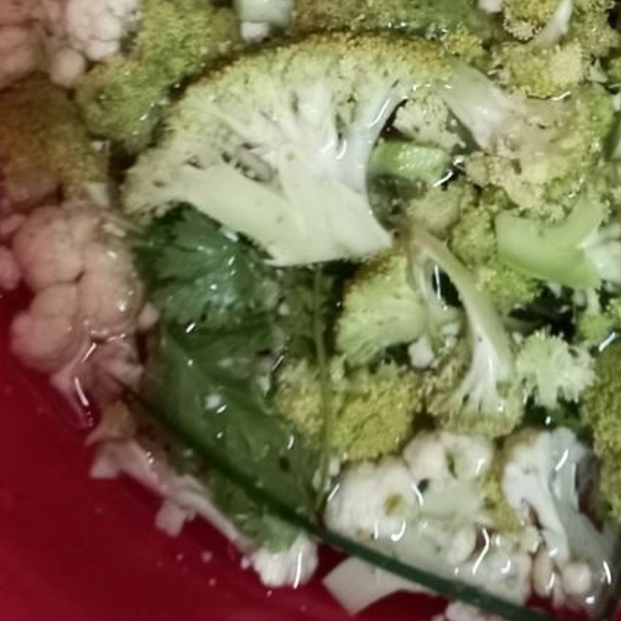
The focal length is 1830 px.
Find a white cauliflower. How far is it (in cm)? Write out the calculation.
Location: (72, 283)
Endpoints: (57, 371), (84, 201)
Size in pixels = √((84 - 57)² + (371 - 201)²) = 172 px
Actual size ≈ 3.5 cm
Distance from the camera = focal length × actual size / size in pixels = 1830 × 3.5 / 172 = 37.2 cm
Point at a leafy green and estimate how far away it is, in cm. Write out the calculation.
Location: (202, 271)
Endpoints: (136, 240), (276, 303)
Size in pixels = √((276 - 136)² + (303 - 240)²) = 154 px
Actual size ≈ 3.1 cm
Distance from the camera = focal length × actual size / size in pixels = 1830 × 3.1 / 154 = 36.8 cm
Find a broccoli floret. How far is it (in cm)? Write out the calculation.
Location: (286, 144)
Endpoints: (131, 214), (447, 62)
Size in pixels = √((447 - 131)² + (214 - 62)²) = 351 px
Actual size ≈ 7.1 cm
Distance from the camera = focal length × actual size / size in pixels = 1830 × 7.1 / 351 = 37.0 cm
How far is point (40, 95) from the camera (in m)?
0.375
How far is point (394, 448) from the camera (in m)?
0.373
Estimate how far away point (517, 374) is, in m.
0.371
